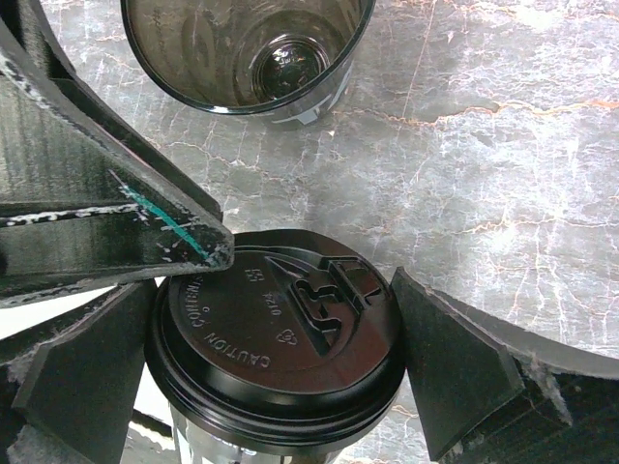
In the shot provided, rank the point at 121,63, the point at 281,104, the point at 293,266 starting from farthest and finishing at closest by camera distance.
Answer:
the point at 121,63 > the point at 293,266 > the point at 281,104

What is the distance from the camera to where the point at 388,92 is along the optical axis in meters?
0.223

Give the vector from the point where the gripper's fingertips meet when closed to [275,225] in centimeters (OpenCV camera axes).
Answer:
(-0.7, -2.1, 8.4)

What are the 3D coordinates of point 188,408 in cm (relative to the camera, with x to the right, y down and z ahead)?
(-3.4, 4.9, 11.2)

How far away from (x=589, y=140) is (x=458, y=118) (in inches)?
2.42

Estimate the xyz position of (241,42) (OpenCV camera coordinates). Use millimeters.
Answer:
(-37, -103, 225)

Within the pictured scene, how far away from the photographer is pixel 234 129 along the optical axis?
0.234 meters

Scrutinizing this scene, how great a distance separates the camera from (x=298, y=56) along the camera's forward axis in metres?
0.226

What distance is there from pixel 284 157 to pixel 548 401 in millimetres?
185

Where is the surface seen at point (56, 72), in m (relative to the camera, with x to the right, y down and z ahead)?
(-0.070, -0.044, 0.110)

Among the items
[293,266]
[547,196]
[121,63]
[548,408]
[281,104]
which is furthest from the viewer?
[121,63]

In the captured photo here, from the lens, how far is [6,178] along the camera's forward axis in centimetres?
10.5

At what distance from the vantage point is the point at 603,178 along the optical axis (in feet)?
0.694

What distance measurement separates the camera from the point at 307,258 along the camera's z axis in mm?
163

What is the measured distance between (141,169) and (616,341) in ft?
0.755

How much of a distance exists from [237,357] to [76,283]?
0.051 metres

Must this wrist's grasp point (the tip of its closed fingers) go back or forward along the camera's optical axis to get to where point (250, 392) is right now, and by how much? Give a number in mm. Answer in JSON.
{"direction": "back", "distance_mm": 39}

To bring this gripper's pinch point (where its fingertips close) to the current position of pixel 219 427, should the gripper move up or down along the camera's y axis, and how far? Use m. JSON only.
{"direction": "down", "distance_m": 0.035}

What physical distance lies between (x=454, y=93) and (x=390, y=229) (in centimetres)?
7.7

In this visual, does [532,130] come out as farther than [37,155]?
Yes

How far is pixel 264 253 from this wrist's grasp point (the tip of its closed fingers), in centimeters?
1.6

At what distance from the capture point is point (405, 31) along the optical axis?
0.726 ft

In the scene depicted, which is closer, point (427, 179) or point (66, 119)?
point (66, 119)

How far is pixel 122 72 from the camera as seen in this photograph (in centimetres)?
24.3

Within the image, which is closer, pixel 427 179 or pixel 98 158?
pixel 98 158

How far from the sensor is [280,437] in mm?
109
